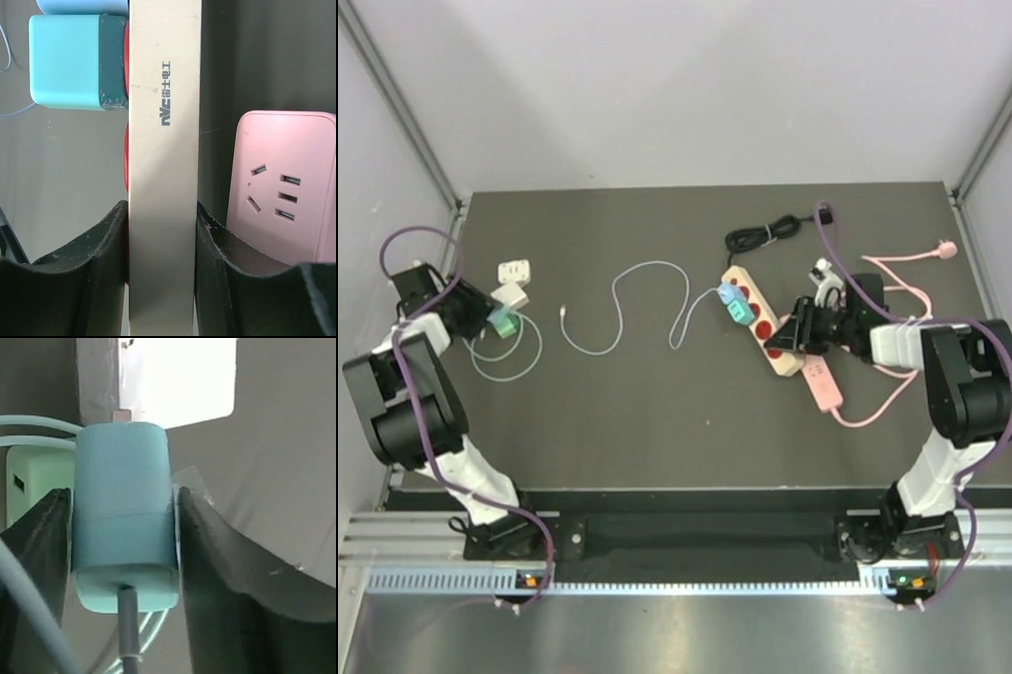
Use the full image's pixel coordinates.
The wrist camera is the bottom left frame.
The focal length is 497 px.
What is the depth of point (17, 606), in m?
0.080
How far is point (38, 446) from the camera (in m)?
0.170
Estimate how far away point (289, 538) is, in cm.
29.0
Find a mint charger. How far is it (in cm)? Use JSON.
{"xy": [31, 479], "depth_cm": 16.4}
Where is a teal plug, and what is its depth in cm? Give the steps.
Position in the image: (126, 513)
Opposite edges: (74, 580), (179, 580)
Span in the image = 179 - 74 = 105 px
Physical span: about 2.7 cm
Depth = focal length * physical span / span in the image = 497 * 2.7 / 105 = 12.8 cm
